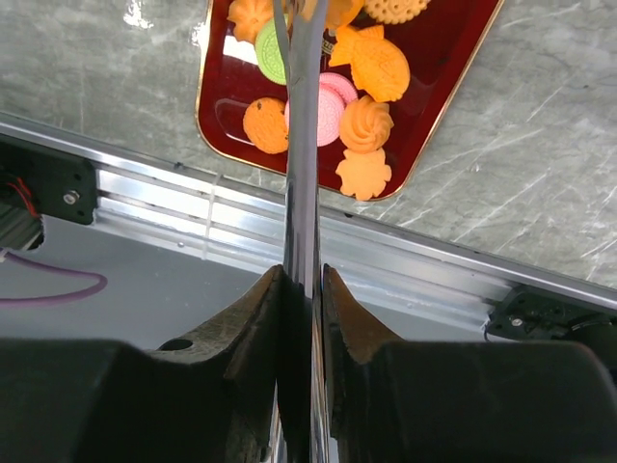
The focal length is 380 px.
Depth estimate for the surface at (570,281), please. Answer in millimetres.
367
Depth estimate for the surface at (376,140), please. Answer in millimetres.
273
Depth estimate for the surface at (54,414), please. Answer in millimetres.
30
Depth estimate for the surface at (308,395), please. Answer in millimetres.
109
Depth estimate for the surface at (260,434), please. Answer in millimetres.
84
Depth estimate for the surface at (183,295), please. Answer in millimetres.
414
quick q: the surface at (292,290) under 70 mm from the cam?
Nope
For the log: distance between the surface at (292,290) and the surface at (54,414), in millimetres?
94
